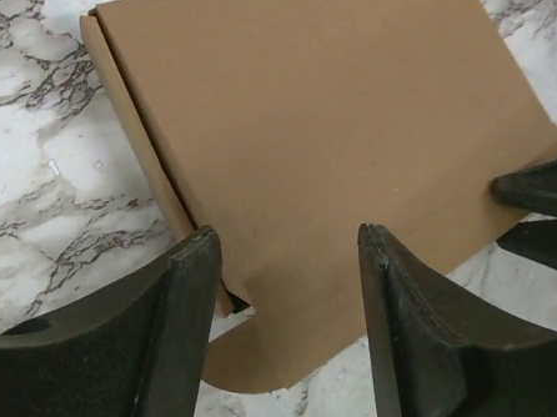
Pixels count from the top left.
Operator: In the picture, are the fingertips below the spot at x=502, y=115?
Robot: Yes.
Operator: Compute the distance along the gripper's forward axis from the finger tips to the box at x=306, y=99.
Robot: 3.1 inches.
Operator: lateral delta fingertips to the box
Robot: 0.2 inches to the right.
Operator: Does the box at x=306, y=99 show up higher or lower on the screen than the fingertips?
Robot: Higher.
